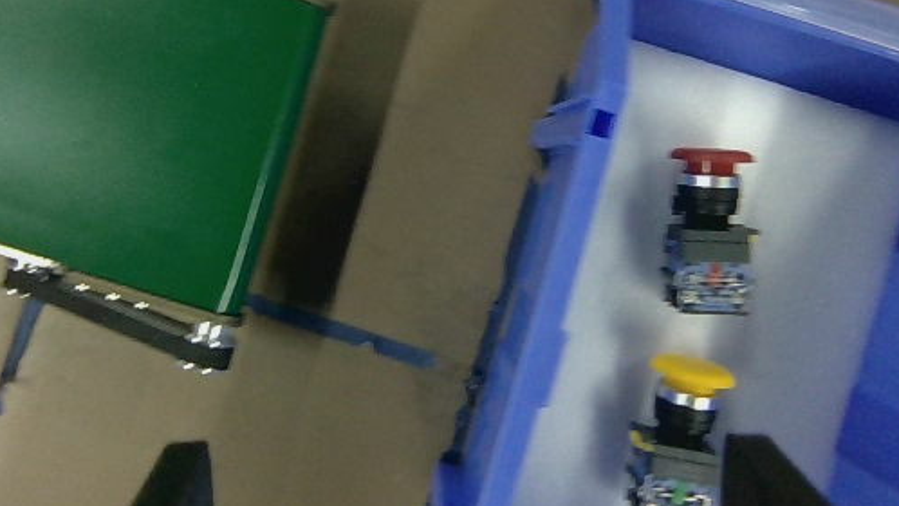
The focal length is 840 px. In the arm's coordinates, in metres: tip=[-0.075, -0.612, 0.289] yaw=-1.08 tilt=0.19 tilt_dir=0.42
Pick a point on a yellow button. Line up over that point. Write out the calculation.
Yellow button: at (695, 376)
Spot straight below the gripper: (418, 307)
Error right in the picture ≈ 0.127 m
Error up in the picture ≈ -0.028 m
Picture right, in the arm's axes = (cos(yaw), sin(yaw)) = (cos(-1.08), sin(-1.08)) = (0.471, -0.882)
Picture up, in the arm's axes = (-sin(yaw), cos(yaw)) = (0.882, 0.471)
Move = error right * picture right + error up * picture up = 0.127 * (0.471, -0.882) + (-0.028) * (0.882, 0.471) = (0.035, -0.125) m
Goal = tip + move = (-0.075, -0.612) + (0.035, -0.125) = (-0.040, -0.737) m
Length of the move = sqrt(0.035^2 + (-0.125)^2) = 0.130 m
Lined up to begin with (within 0.02 m)? 0.130 >= 0.02, so no
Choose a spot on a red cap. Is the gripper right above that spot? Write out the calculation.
Red cap: at (708, 163)
Spot straight below the gripper: (418, 307)
Error right in the picture ≈ 0.135 m
Error up in the picture ≈ 0.071 m
Picture right, in the arm's axes = (cos(yaw), sin(yaw)) = (cos(-1.08), sin(-1.08)) = (0.471, -0.882)
Picture up, in the arm's axes = (-sin(yaw), cos(yaw)) = (0.882, 0.471)
Move = error right * picture right + error up * picture up = 0.135 * (0.471, -0.882) + 0.071 * (0.882, 0.471) = (0.126, -0.086) m
Goal = tip + move = (-0.075, -0.612) + (0.126, -0.086) = (0.051, -0.698) m
Length of the move = sqrt(0.126^2 + (-0.086)^2) = 0.153 m
Lined up (within 0.02 m)? 0.153 >= 0.02, so no
